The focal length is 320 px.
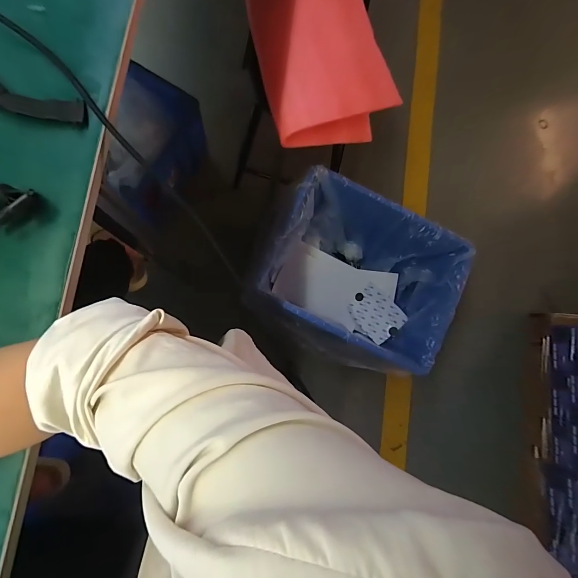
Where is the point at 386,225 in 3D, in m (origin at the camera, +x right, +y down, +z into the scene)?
(0.317, -0.204, 1.052)

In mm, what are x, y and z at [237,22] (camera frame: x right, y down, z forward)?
(-169, -869, 1059)

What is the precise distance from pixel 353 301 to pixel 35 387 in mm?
1037

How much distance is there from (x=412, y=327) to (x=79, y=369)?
96.5 cm

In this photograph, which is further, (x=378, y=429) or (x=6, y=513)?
(x=378, y=429)

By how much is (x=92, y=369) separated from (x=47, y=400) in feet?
0.121

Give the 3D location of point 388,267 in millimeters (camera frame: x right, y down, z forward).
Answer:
(344, -74, 1118)

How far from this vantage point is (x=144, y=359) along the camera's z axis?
19.9cm

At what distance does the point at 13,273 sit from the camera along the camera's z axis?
0.898ft

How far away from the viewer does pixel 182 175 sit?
1064mm

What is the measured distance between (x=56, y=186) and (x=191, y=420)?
0.798 ft

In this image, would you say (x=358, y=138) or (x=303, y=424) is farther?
(x=358, y=138)

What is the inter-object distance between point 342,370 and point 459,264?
513 mm

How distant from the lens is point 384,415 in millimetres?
1208

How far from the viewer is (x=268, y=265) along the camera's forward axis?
0.929 m

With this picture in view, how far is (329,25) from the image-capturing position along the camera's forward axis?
0.776 meters

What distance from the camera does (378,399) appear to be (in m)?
1.199

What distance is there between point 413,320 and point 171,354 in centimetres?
93.9

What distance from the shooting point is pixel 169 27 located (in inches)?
39.84

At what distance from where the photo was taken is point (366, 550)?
0.097 meters

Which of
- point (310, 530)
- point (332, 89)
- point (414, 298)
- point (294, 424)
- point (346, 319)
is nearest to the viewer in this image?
point (310, 530)

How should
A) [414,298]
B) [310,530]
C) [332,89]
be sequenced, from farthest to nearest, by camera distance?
[414,298], [332,89], [310,530]

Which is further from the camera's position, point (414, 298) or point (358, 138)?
point (414, 298)
